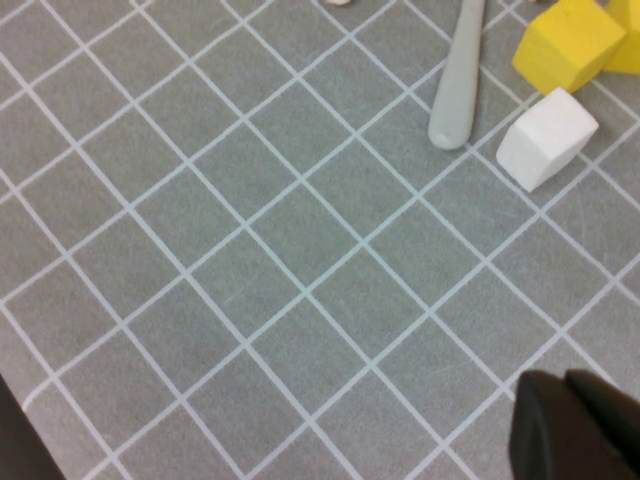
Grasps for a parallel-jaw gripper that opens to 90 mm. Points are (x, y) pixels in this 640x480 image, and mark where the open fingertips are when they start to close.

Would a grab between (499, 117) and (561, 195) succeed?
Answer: Yes

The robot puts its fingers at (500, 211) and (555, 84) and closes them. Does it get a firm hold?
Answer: No

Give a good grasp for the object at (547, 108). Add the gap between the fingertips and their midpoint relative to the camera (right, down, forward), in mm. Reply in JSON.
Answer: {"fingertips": [[494, 102], [579, 202]], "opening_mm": 68, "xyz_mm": [111, -52, 311]}

